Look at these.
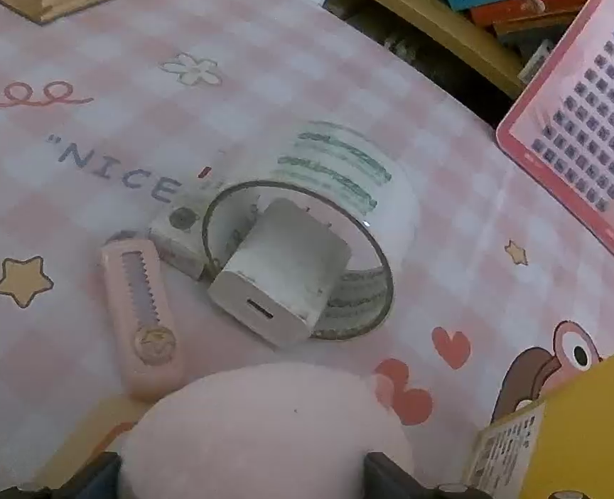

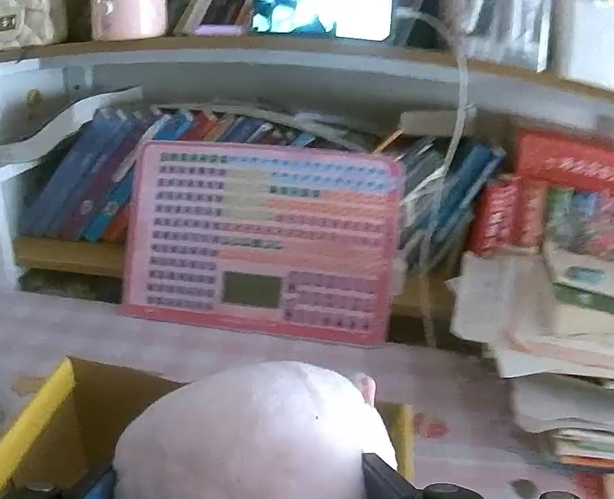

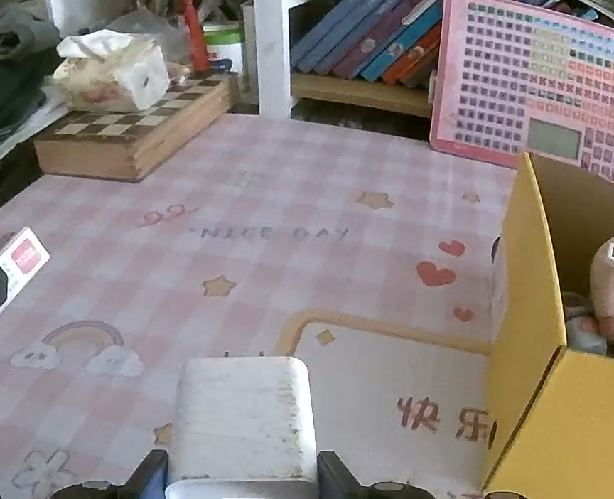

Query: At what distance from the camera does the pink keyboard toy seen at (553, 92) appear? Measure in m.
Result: 0.601
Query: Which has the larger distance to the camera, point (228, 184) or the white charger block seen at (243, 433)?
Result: point (228, 184)
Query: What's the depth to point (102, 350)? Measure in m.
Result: 0.348
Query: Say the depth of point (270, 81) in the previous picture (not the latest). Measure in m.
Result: 0.759
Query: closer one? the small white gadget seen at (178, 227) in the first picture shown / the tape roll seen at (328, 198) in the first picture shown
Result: tape roll
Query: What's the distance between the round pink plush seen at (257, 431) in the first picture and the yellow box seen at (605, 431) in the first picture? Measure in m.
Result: 0.125
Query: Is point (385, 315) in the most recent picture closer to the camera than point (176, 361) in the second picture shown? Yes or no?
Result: yes
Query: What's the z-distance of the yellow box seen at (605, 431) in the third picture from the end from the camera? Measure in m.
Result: 0.154
